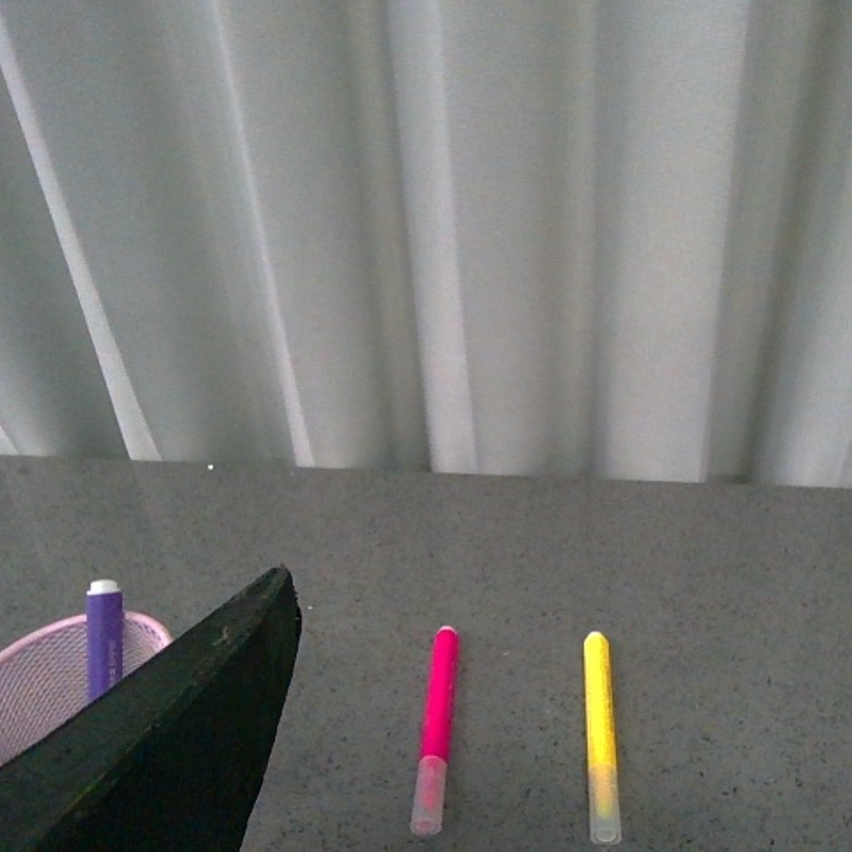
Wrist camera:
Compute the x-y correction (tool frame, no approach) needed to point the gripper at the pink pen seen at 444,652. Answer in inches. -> Move 2 inches to the left and 11 inches down.
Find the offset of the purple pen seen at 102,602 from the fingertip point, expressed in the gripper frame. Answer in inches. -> The fingertips need to go 8 inches to the left, 7 inches down and 7 inches forward.
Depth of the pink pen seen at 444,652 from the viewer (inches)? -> The depth is 18 inches.
